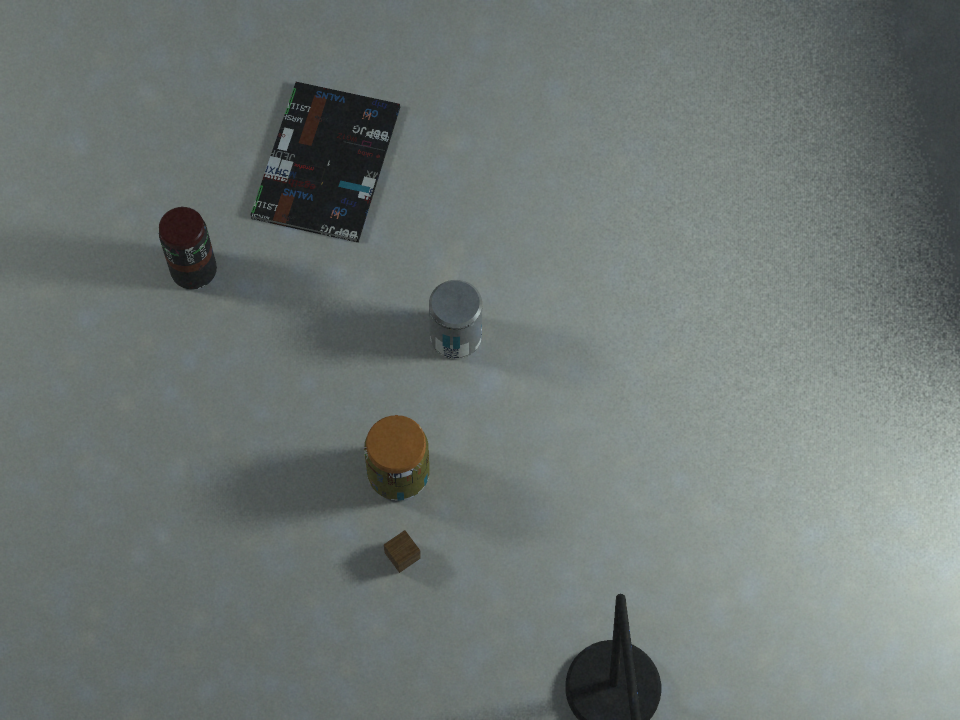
What depth would a depth sensor at the camera report for the jar at pixel x=187, y=248?
Answer:
The estimated depth of the jar at pixel x=187, y=248 from the camera is 2.54m.
How far is the can at pixel x=455, y=319 from me, looking through this camera?
Answer:
The camera depth at the can at pixel x=455, y=319 is 2.51m.
What distance is the surface at x=545, y=45 from the camera at?
Answer:
In camera coordinates, the surface at x=545, y=45 has a depth of 2.83m.
What depth would a depth sensor at the camera report for the surface at x=224, y=619?
Answer:
The photo places the surface at x=224, y=619 at a depth of 2.45m.
If you measured straight from the book at pixel x=326, y=162 to the surface at x=75, y=517 with a ruler, what would you get?
Answer:
The distance of the book at pixel x=326, y=162 from the surface at x=75, y=517 is about 0.64m.
How far is the book at pixel x=326, y=162 from me, looking through this camera?
Answer:
Looking through the camera, the book at pixel x=326, y=162 is about 2.73m away.
